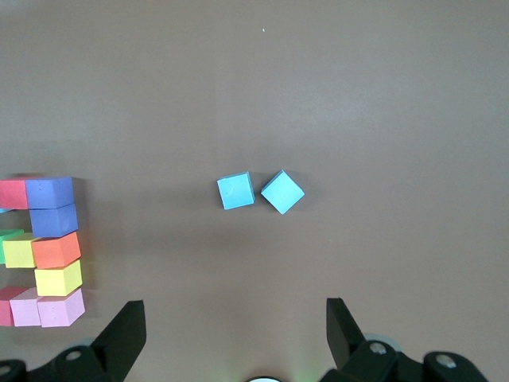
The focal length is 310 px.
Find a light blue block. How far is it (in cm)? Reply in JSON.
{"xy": [281, 191], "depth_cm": 60.0}
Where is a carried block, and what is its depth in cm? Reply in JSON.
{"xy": [59, 222], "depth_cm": 63.4}
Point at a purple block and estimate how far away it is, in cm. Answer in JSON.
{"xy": [57, 310], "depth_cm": 65.8}
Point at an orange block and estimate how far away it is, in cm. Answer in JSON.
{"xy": [59, 252], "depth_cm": 64.1}
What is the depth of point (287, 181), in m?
0.597
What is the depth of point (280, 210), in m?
0.607
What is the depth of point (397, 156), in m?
0.626
